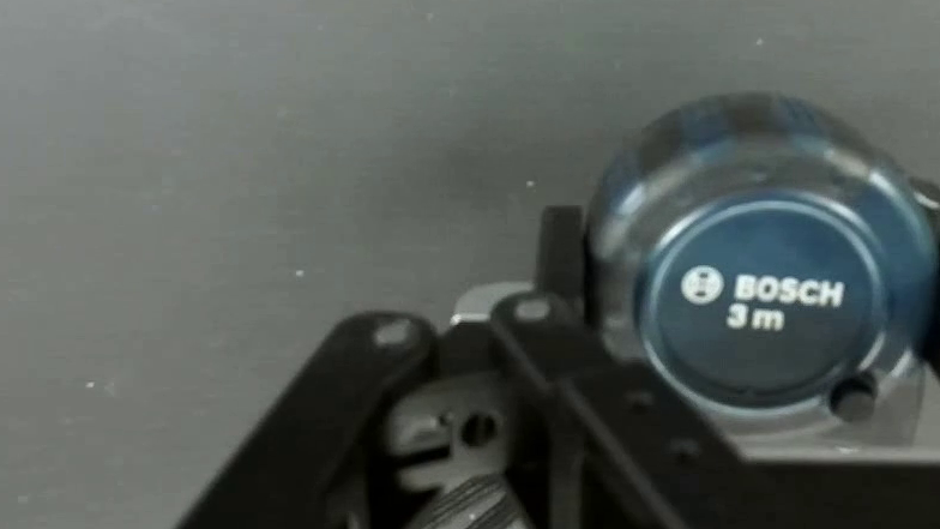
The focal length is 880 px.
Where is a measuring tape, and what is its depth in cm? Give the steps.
Pixel: (764, 270)
Edges: (615, 159), (915, 366)
Span in pixels = sqrt((915 - 615)^2 + (366 - 159)^2) = 364 px
Physical span: about 6.2 cm
Depth = focal length * physical span / span in pixels = 880 * 6.2 / 364 = 15.0 cm
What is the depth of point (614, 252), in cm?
14.7
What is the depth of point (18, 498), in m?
0.25
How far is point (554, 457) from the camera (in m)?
0.10
